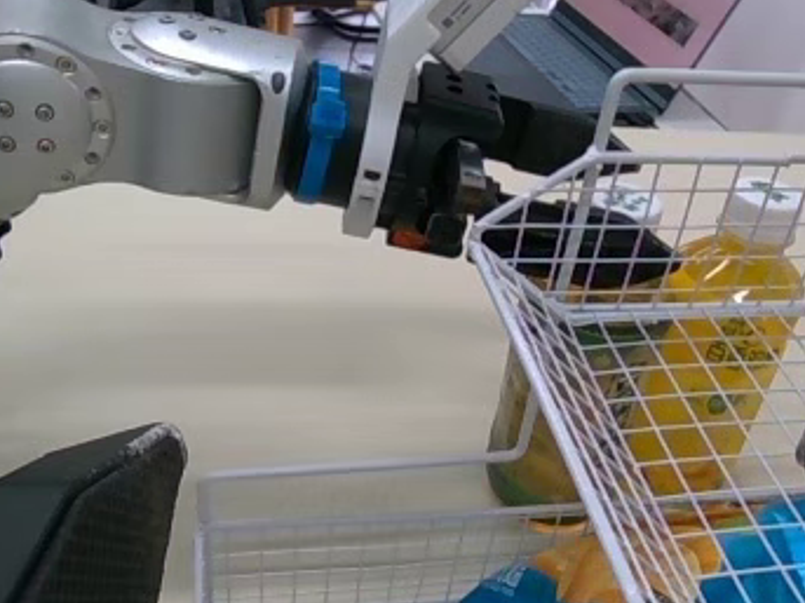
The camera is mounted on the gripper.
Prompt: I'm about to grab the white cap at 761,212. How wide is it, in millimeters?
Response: 26

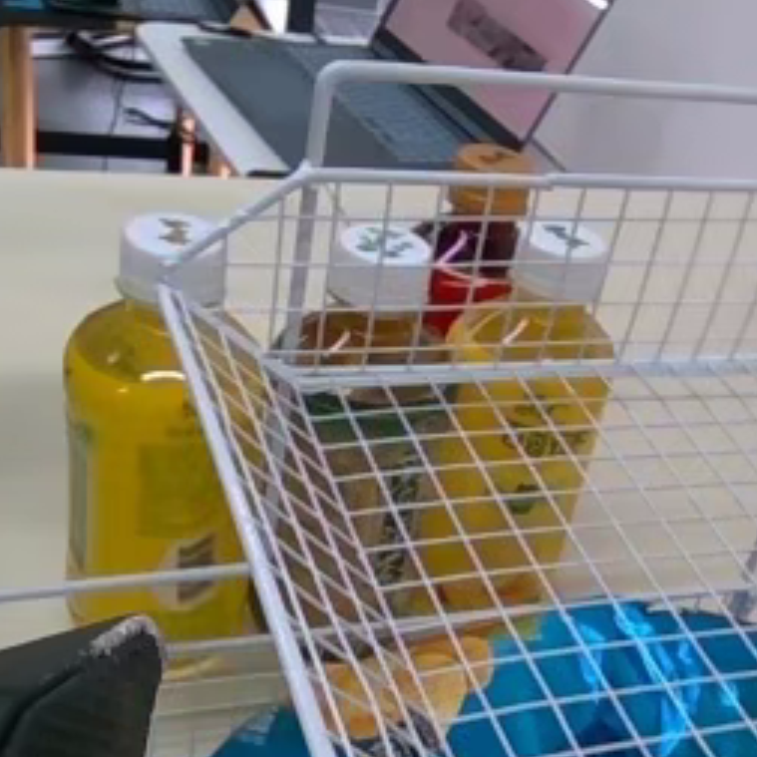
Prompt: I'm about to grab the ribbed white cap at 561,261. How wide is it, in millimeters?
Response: 27

